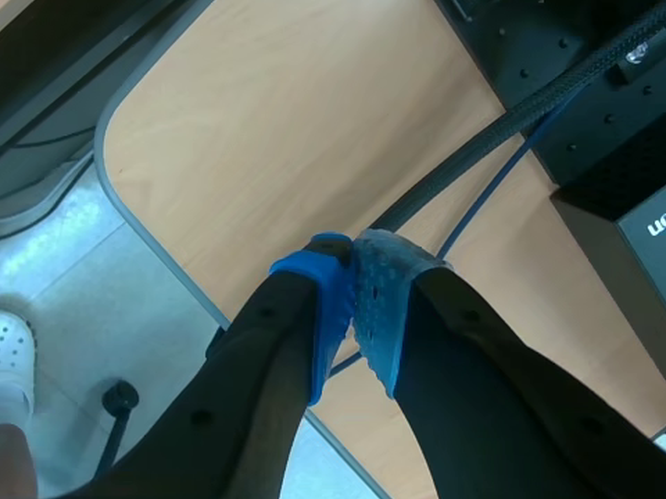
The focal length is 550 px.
Does the camera see the wooden desk at (314, 142) at a greater distance than pixel (595, 455)?
[1] No
[2] Yes
[2] Yes
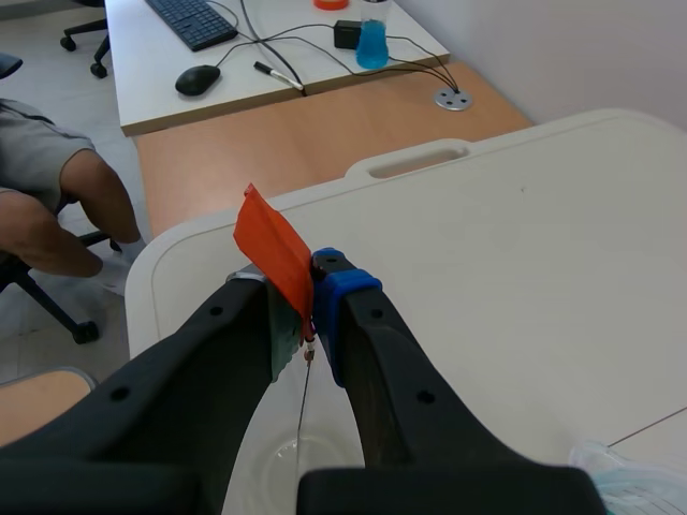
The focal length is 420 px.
Does the camera see pixel (627, 265) at a greater distance than pixel (301, 113)?
[1] No
[2] Yes
[1] No
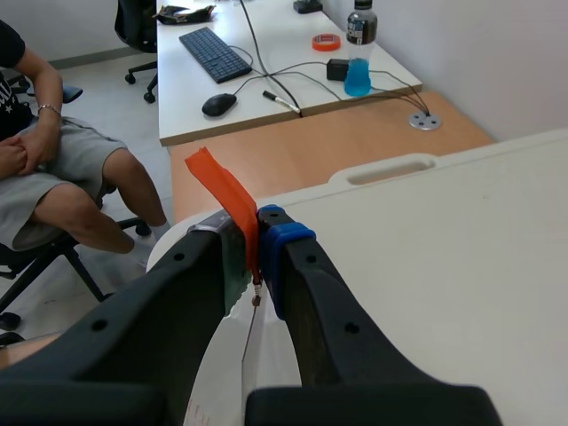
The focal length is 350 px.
Does the camera see pixel (139, 353) at a greater distance than the seated person at (53, 159)?
[1] No
[2] Yes
[1] No
